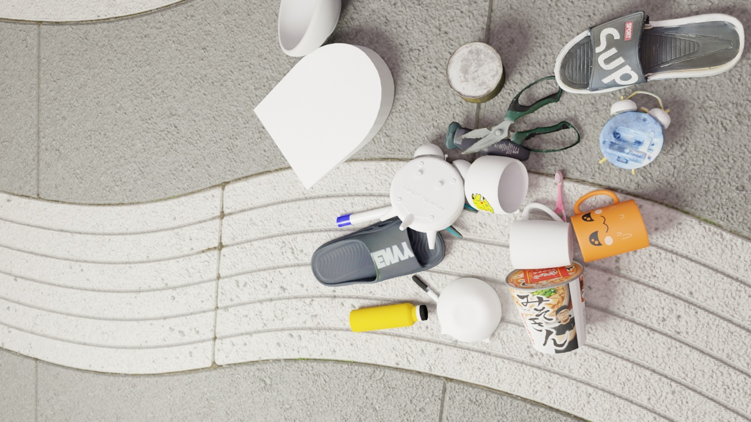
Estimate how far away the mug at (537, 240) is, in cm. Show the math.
Edges: (538, 202), (538, 269)
Actual size parallel to the image plane ≈ 10.9 cm
Size in pixels = 269 − 202 = 67 px
Focal length ≈ 540 px
Distance from the camera = focal length × actual size ÷ size in pixels = 540 × 10.9 ÷ 67 = 87.9 cm
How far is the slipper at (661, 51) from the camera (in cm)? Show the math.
Edges: (554, 64), (744, 34)
Actual size parallel to the image plane ≈ 29.1 cm
Size in pixels = √((744 − 554)² + (64 − 34)²) = 192 px
Distance from the camera = focal length × actual size ÷ size in pixels = 540 × 29.1 ÷ 192 = 81.8 cm
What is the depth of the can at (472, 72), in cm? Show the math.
Edges: (475, 41), (475, 103)
Actual size parallel to the image plane ≈ 10.2 cm
Size in pixels = 103 − 41 = 62 px
Distance from the camera = focal length × actual size ÷ size in pixels = 540 × 10.2 ÷ 62 = 88.8 cm
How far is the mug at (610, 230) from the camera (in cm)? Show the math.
Edges: (574, 232), (640, 212)
Actual size parallel to the image plane ≈ 10.9 cm
Size in pixels = √((640 − 574)² + (232 − 212)²) = 69 px
Distance from the camera = focal length × actual size ÷ size in pixels = 540 × 10.9 ÷ 69 = 85.3 cm
